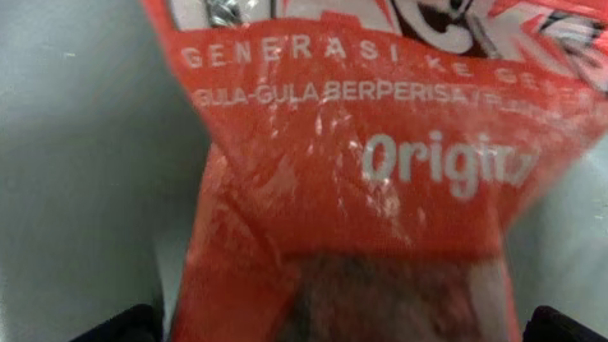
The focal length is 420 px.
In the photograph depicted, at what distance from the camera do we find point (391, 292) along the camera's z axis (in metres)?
0.084

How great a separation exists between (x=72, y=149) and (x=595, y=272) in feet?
0.507

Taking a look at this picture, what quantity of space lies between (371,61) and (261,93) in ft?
0.083

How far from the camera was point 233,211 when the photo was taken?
0.291 feet

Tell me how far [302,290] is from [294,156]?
1.10 inches

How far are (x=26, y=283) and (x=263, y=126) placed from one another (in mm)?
60

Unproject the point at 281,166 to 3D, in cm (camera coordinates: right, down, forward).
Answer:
(-0.4, -0.1, 8.8)

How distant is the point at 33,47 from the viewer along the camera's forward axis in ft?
0.277

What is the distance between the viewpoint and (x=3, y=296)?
0.090 m

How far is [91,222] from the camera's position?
9.3cm

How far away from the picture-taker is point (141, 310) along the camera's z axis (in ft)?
0.311

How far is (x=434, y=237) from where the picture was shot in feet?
0.283

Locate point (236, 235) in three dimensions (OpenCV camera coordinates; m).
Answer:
(-0.014, 0.014, 0.088)

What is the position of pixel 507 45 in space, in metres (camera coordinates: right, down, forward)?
(0.052, -0.032, 0.102)

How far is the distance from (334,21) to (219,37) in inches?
1.01

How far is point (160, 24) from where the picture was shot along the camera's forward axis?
9.1cm

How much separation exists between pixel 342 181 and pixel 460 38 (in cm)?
4.8

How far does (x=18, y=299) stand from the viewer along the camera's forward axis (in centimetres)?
9.1
